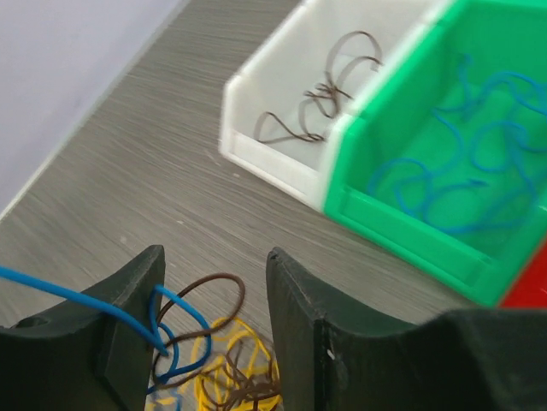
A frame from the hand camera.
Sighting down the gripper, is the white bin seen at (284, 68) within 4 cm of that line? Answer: No
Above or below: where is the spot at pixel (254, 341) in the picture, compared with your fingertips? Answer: The spot at pixel (254, 341) appears below the fingertips in the picture.
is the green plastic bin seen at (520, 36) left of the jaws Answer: No
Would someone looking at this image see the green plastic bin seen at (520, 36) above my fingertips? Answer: Yes.
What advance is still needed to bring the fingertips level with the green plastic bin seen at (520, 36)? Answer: 16.6 cm from the fingertips.
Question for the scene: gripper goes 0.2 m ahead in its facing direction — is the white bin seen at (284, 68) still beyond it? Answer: Yes
